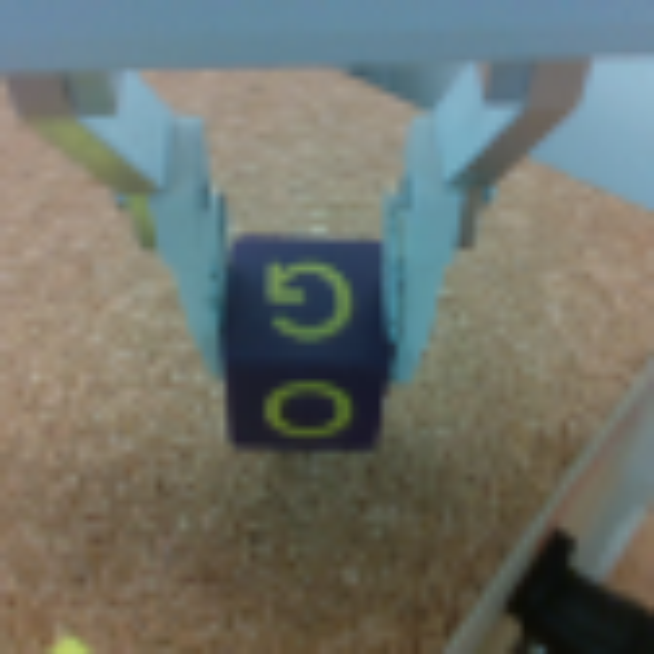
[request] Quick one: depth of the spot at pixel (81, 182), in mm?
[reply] 312mm
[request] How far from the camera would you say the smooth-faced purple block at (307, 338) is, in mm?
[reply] 178mm
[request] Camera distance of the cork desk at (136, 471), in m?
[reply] 0.230m
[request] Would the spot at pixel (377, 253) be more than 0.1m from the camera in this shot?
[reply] Yes
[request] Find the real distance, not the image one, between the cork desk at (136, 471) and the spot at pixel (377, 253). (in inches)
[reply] 3.8in
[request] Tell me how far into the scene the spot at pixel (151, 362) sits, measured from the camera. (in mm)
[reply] 255mm
